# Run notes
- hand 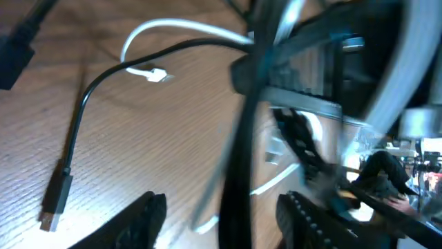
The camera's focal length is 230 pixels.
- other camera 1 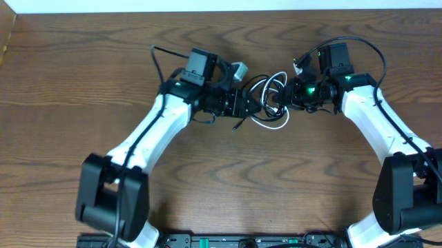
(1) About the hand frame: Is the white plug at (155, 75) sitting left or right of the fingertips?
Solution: left
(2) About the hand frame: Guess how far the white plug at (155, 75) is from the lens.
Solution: 23.2 cm
